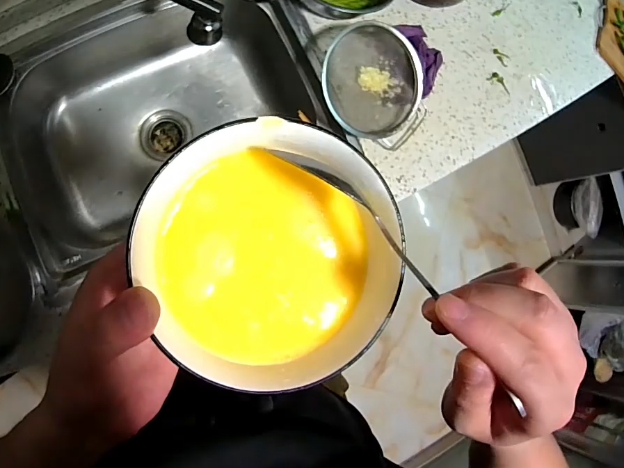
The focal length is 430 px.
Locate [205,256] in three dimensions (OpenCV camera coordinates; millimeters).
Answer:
(-48, 11, 192)

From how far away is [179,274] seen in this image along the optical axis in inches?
7.41

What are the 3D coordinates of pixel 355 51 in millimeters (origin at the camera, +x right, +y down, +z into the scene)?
(83, -321, 715)

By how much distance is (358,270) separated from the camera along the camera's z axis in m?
0.212

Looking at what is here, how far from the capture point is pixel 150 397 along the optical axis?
0.226 meters

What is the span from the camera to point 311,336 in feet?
0.666

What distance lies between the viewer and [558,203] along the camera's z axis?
170.4 cm

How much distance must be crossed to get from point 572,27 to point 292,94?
83.1cm

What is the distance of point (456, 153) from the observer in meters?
0.794

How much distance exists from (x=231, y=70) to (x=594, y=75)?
948 millimetres

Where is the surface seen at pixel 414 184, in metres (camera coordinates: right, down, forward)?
(0.188, -0.086, 0.764)

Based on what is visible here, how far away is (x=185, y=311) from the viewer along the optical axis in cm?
18.8

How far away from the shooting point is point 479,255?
5.458 feet

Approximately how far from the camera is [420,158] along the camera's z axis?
2.520 feet
